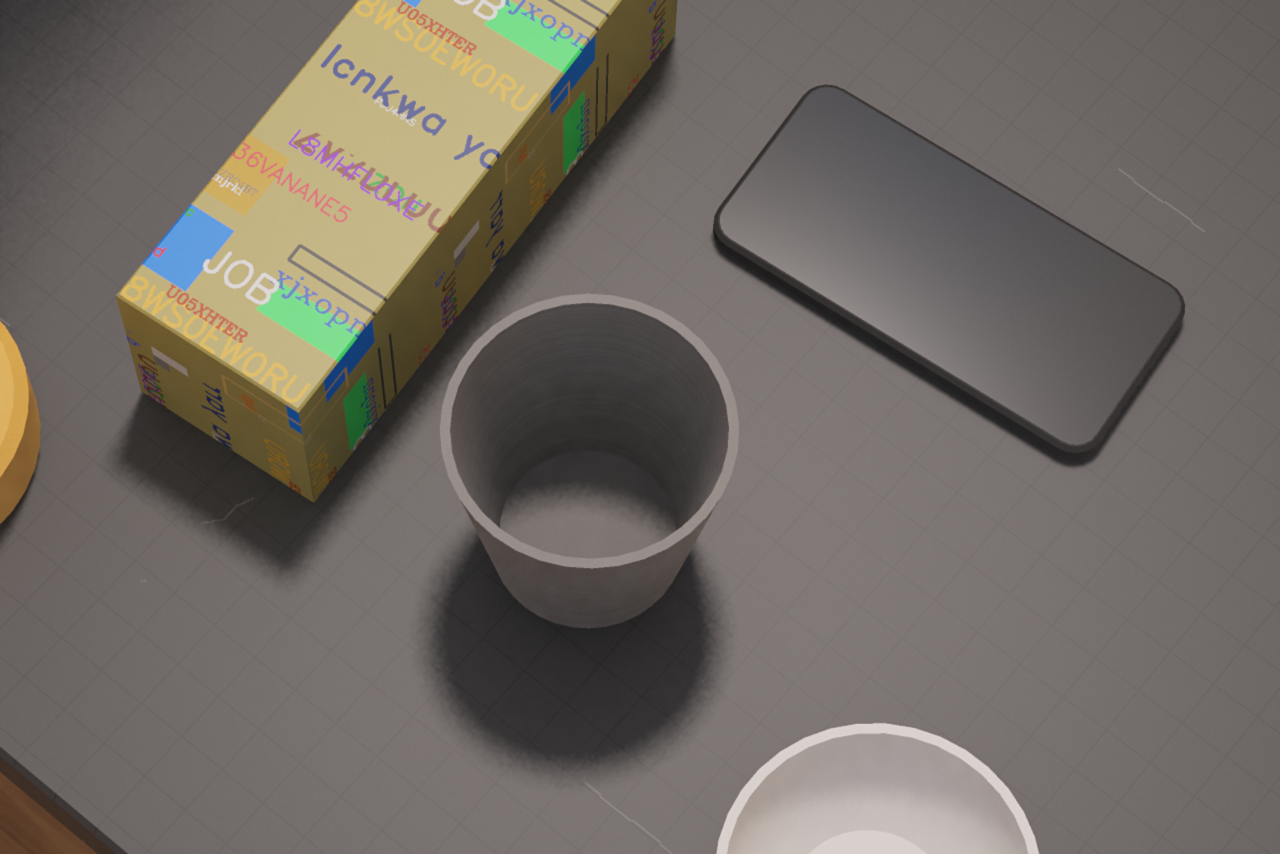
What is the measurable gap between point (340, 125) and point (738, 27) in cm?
16.6

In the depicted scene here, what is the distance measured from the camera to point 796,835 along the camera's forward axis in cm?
106.5

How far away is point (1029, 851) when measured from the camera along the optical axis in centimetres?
103.4

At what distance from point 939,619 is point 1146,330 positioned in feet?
0.39

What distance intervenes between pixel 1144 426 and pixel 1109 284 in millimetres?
48

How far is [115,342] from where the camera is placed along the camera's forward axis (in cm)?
113.5

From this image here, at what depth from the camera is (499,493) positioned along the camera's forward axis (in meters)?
1.10

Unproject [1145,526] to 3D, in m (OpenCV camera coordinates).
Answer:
(0.160, 0.032, 1.117)

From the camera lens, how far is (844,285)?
113.9 centimetres

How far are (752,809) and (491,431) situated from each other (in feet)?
0.46

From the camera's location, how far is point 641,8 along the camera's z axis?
113.2 cm

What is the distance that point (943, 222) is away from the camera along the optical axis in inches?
45.25

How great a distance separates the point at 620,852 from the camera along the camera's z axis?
3.512ft

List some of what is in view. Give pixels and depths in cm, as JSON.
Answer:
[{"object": "phone", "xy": [949, 270], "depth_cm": 114.2}]

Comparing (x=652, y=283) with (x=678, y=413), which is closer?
(x=678, y=413)

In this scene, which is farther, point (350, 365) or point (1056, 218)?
point (1056, 218)

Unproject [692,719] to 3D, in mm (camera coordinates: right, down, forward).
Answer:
(16, 90, 1088)
